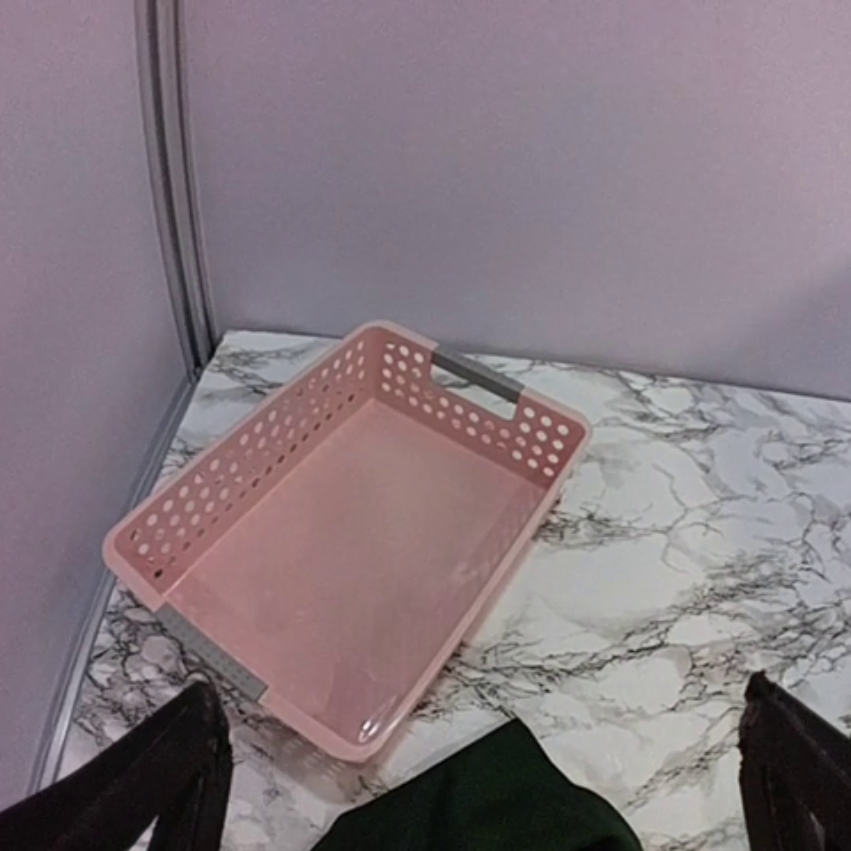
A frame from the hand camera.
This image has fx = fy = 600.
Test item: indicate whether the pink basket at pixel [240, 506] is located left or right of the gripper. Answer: left
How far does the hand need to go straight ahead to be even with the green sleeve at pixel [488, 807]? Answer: ~0.114 m
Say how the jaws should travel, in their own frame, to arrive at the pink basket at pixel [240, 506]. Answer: left: 0.184 m, down: 0.154 m and forward: 0.298 m
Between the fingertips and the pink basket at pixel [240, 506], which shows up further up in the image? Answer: the pink basket at pixel [240, 506]
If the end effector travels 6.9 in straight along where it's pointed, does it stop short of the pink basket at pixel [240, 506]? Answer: yes
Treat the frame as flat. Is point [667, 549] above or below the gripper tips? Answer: above
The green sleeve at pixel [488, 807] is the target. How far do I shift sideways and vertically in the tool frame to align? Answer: right: 0.003 m and down: 0.242 m
